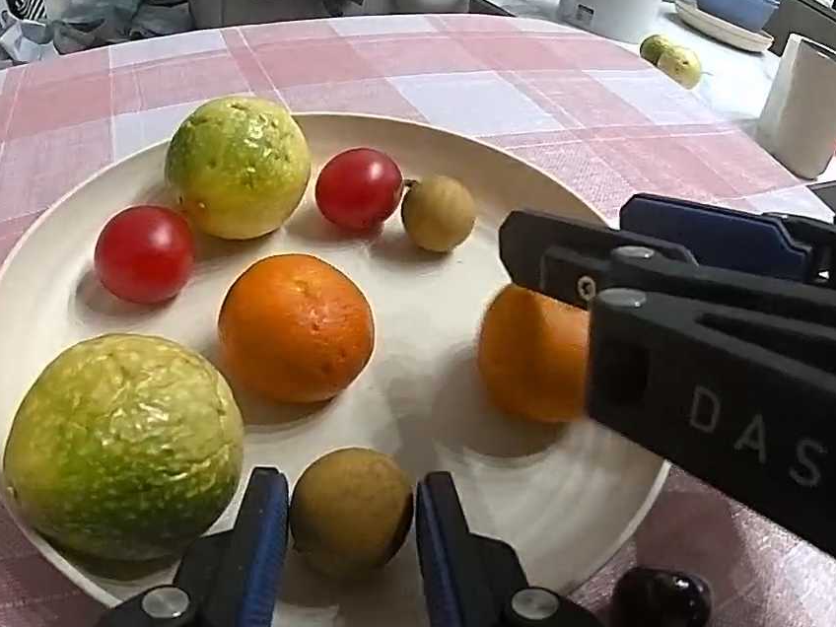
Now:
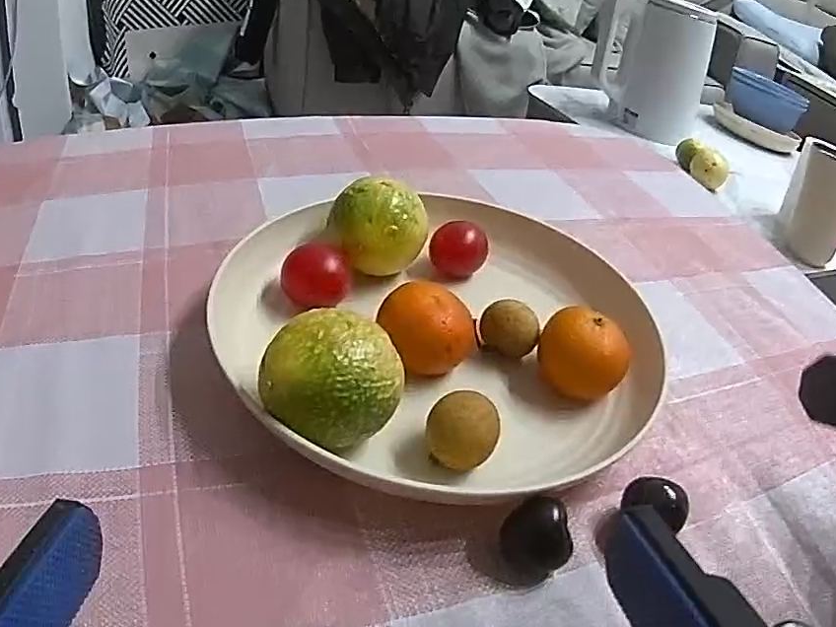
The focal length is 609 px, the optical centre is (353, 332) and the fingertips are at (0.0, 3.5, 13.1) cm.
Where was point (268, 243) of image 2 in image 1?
[93, 210]
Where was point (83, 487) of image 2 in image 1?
out of view
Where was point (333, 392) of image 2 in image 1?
[106, 503]
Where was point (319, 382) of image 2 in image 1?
[81, 488]
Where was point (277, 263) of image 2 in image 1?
[93, 241]
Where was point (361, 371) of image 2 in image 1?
[147, 460]
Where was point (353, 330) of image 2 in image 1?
[131, 385]
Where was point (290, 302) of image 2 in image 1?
[112, 296]
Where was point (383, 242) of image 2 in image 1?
[234, 194]
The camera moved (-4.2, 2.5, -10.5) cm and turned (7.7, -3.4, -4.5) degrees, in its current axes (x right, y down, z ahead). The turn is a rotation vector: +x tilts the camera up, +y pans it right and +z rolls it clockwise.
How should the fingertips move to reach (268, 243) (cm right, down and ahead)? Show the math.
Match in image 1: (93, 210)
Lens distortion: too large to triangulate
Depth ≈ 33.9 cm
Right of the camera = (x - centre x) * depth / focal length = (268 - 353) * 33.9 / 609 = -4.7 cm
Down from the camera = (y - centre y) * depth / focal length = (243 - 332) * 33.9 / 609 = -5.0 cm
Offset = (right, down, depth) - fingertips = (-4.7, -5.0, 33.9) - (0.0, 3.5, 13.1) = (-4.7, -8.5, 20.8) cm
If I closed now, would that point be between the fingertips? no
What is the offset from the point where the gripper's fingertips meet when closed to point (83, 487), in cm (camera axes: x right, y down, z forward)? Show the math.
Match in image 1: out of view, so can't triangulate
Depth ≈ 23.3 cm
Right of the camera ≈ -11.4 cm
Down from the camera ≈ 6.5 cm
Offset = (right, down, depth) - fingertips = (-11.4, 6.5, 23.3) - (0.0, 3.5, 13.1) = (-11.4, 3.0, 10.2) cm
If I closed now, would that point be between the fingertips? no
